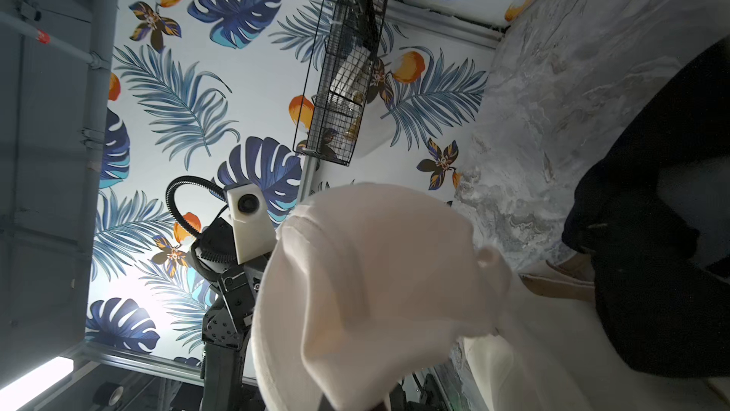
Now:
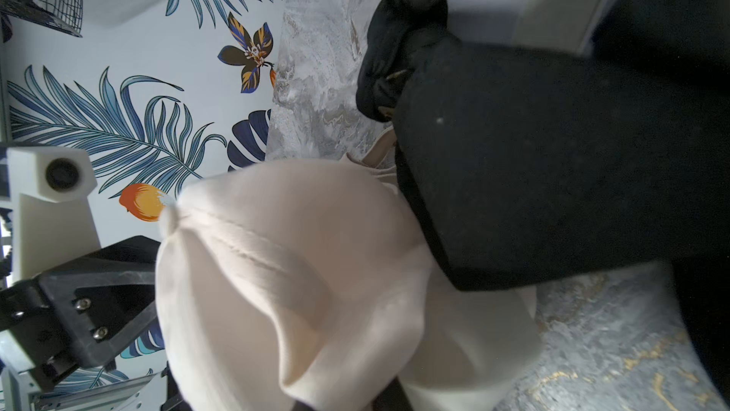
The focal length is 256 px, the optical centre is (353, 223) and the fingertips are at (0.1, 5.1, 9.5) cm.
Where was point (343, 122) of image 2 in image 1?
[532, 228]
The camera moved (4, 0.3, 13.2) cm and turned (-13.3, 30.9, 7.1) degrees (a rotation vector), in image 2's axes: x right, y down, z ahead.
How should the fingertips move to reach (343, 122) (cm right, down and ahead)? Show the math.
Match in image 1: (532, 228)
Lens distortion: small, but non-square pixels can throw off triangulation
Depth ≈ 30.1 cm
Right of the camera ≈ -1.2 cm
Down from the camera ≈ -11.0 cm
Offset = (right, down, depth) - fingertips = (-1.2, -11.0, 30.1) - (0.1, 5.1, 9.5) = (-1.3, -16.1, 20.6) cm
Between the fingers? no
